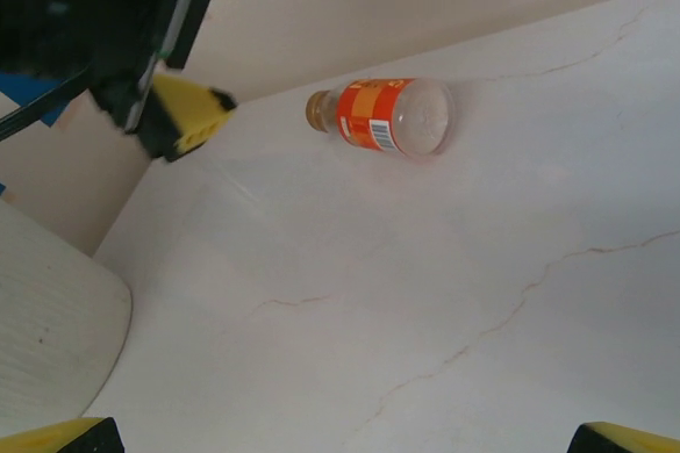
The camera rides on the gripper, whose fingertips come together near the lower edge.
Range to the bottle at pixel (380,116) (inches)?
13.8 inches

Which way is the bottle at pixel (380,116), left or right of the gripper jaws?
right

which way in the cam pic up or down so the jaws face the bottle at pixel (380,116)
up

